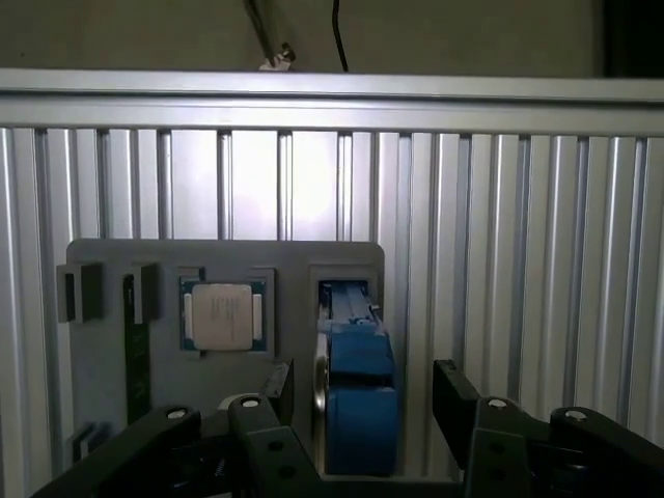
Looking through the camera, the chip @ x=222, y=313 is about 25.3 centimeters away.
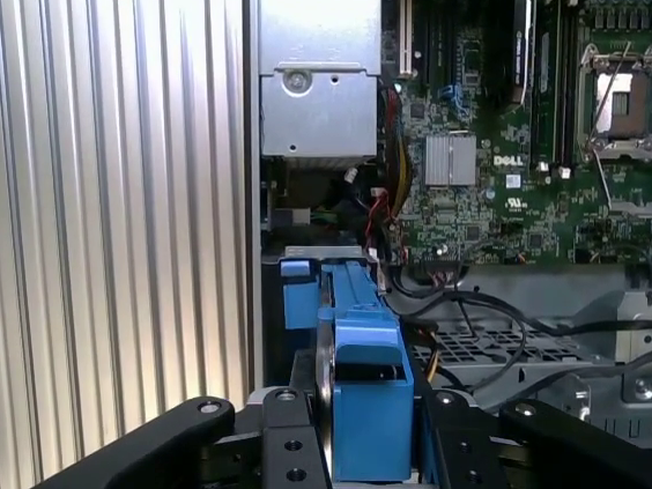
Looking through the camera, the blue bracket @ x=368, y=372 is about 12.2 centimeters away.
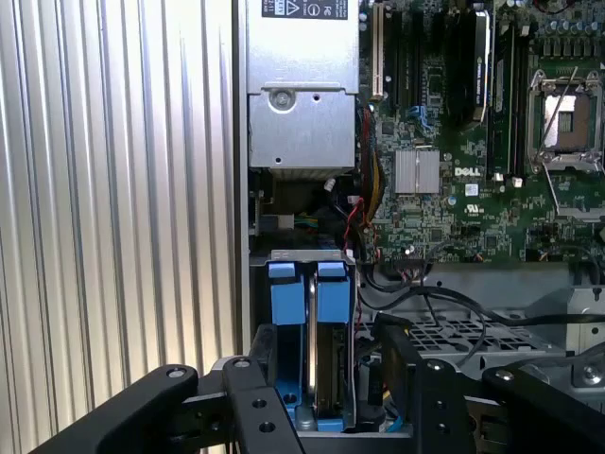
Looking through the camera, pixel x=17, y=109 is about 37.3 centimeters away.
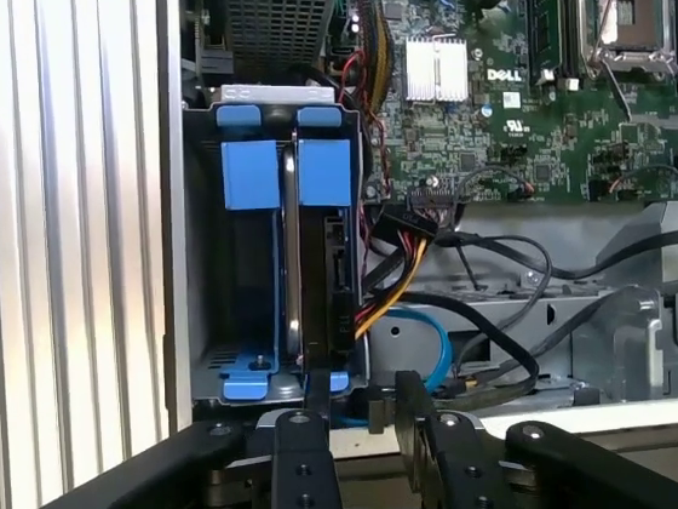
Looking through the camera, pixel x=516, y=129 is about 35.1 centimeters away.
